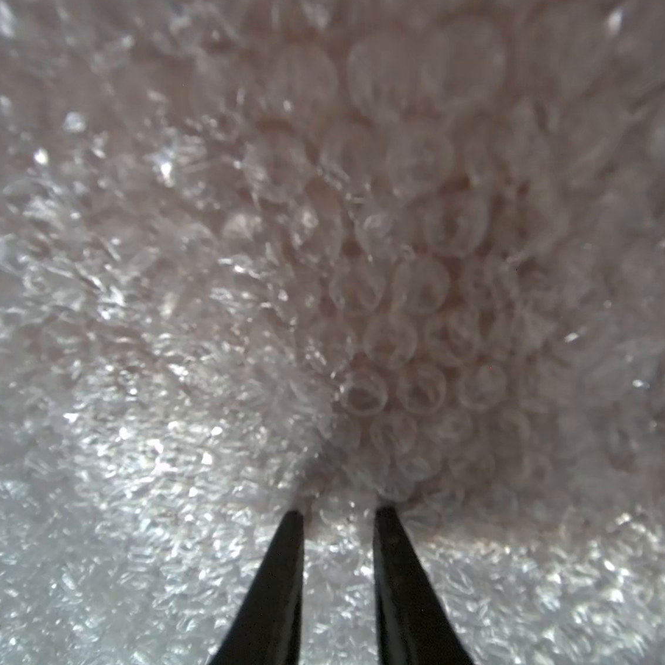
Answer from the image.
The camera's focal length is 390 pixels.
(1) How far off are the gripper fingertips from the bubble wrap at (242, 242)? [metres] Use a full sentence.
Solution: Distance from the claw tips to the bubble wrap at (242, 242) is estimated at 0.070 m.
